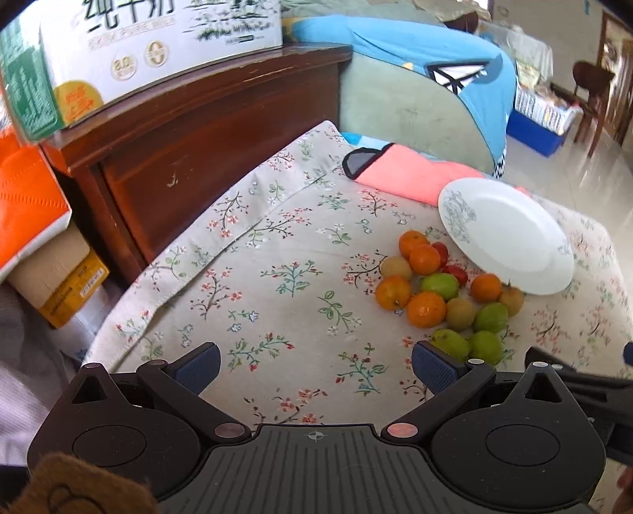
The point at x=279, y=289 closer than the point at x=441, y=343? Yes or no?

No.

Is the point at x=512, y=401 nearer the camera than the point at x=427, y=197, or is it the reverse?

The point at x=512, y=401.

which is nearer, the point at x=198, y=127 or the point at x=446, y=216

The point at x=198, y=127.

